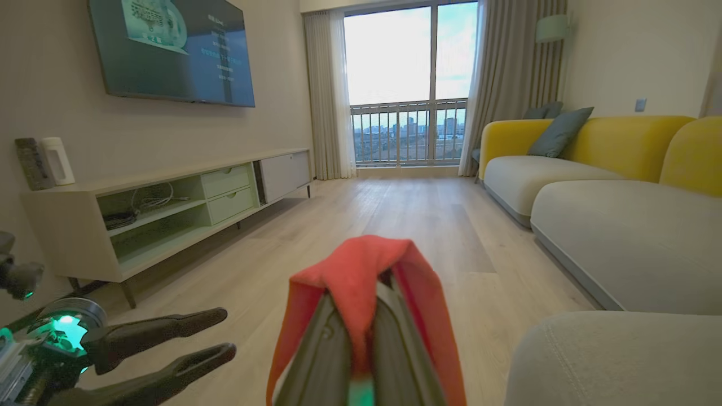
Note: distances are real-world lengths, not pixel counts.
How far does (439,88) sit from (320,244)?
9.765 feet

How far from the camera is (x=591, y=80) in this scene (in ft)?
8.57

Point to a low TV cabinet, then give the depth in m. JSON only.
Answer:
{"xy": [169, 208], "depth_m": 1.321}

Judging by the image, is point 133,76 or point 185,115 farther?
point 185,115

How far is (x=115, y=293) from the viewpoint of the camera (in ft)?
4.18

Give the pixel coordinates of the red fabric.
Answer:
(361, 259)

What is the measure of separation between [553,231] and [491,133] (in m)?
1.72

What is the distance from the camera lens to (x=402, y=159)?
4087 mm

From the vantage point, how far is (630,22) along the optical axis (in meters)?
2.06

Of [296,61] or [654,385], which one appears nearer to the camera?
[654,385]

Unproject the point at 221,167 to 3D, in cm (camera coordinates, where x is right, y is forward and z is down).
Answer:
(-79.0, 159.9, -20.3)

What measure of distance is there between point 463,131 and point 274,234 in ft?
9.63

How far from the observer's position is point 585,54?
2709 mm

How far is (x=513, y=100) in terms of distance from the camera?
3429 mm

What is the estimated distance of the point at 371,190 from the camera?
313.4 centimetres

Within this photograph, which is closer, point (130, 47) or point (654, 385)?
point (654, 385)

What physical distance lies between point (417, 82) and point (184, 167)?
10.322 ft

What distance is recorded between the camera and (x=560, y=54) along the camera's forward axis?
3187 mm

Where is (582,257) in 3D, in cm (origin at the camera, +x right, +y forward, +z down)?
(86.2, 106.8, 21.0)
